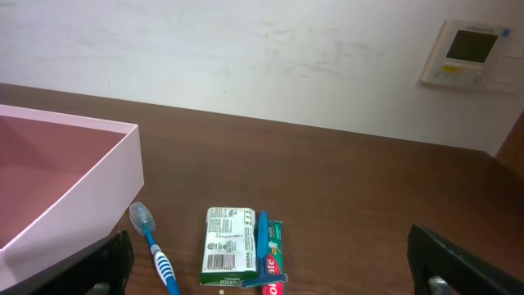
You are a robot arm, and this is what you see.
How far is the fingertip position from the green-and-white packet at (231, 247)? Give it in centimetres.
Close to 17.9 centimetres.
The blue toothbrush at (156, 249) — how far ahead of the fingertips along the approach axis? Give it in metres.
Approximately 0.127 metres.
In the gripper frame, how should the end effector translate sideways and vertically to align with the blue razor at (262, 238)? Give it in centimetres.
Aligning the claw with the blue razor at (262, 238) in the gripper's frame takes 0.2 centimetres to the right and 13.3 centimetres down.
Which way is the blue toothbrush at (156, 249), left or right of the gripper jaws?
left
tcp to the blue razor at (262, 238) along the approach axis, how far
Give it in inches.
Roughly 5.6 inches ahead of the tips.
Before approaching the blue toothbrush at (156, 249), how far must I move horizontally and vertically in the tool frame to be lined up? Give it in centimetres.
Shift 10.4 centimetres to the left and 13.3 centimetres down.
